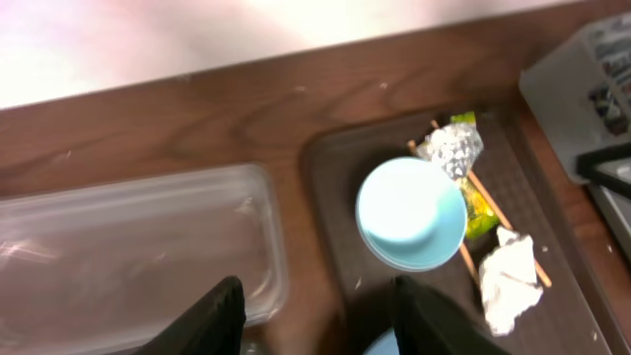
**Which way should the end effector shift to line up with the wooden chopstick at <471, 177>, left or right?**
Right, that's it.

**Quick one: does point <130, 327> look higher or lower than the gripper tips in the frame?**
Point <130, 327> is lower in the frame.

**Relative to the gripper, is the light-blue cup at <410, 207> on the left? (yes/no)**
No.

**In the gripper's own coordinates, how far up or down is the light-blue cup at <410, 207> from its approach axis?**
The TCP, moving up or down in the tool frame to center on the light-blue cup at <410, 207>, needs to go 13.1 cm down.

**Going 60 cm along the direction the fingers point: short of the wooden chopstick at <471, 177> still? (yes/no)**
No.

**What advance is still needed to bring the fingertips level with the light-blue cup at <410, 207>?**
Around 26.2 cm to go.

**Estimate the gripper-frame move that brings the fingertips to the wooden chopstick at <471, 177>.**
It's 19.4 cm to the right, 10.4 cm down and 29.2 cm forward in the gripper's frame.

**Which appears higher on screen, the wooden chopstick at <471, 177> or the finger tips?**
The wooden chopstick at <471, 177> is higher in the photo.

